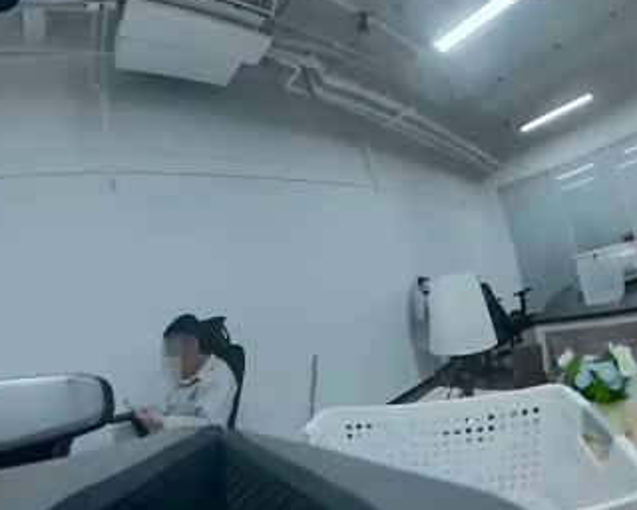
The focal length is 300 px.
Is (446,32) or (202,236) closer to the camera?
(202,236)

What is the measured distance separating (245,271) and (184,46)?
152.3cm

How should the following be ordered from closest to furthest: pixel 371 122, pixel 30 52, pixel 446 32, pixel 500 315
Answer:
pixel 30 52
pixel 446 32
pixel 500 315
pixel 371 122

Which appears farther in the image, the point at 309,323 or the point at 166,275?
the point at 309,323

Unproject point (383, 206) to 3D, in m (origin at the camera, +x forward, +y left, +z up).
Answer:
(3.176, -0.671, 0.498)

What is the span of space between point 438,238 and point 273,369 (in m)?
2.769

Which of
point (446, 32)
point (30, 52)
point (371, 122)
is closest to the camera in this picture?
point (30, 52)

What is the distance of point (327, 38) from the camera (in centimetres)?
232.8

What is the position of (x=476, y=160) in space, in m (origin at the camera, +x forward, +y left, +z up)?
(4.695, -2.539, 1.468)

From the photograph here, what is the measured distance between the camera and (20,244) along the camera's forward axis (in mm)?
1058

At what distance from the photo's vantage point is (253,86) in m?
2.461

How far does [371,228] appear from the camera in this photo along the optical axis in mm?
2936

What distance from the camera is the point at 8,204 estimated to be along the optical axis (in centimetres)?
104.4

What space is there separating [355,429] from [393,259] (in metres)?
2.682

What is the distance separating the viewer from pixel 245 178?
2130 millimetres

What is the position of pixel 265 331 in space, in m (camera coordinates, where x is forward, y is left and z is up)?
(1.900, 0.330, -0.501)

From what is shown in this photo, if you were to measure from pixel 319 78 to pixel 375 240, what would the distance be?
1492 mm

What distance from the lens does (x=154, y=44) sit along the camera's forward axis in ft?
4.733

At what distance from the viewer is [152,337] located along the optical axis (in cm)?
142.1

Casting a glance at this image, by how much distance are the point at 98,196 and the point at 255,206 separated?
3.519 ft

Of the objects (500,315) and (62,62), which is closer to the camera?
(62,62)

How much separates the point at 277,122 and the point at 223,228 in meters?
1.195

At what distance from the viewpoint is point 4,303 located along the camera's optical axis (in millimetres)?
944
